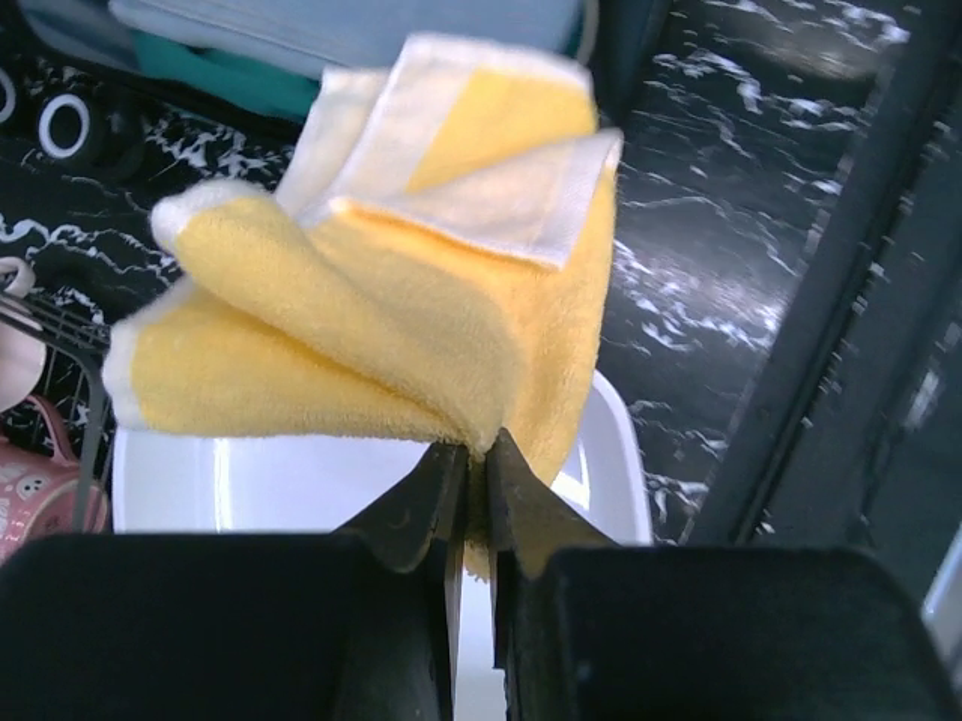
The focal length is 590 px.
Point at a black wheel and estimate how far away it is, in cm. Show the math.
Location: (71, 123)
Opposite edges: (61, 163), (83, 94)
Apparent size = √((83 − 61)² + (163 − 94)²) = 72 px
Actual size ≈ 5.3 cm
Distance from the camera = focal length × actual size ÷ apparent size = 590 × 5.3 ÷ 72 = 43.4 cm
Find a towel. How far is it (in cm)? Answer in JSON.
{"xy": [328, 326], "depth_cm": 12.7}
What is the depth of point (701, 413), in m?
0.42
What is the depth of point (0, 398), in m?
0.45
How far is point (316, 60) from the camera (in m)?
0.29
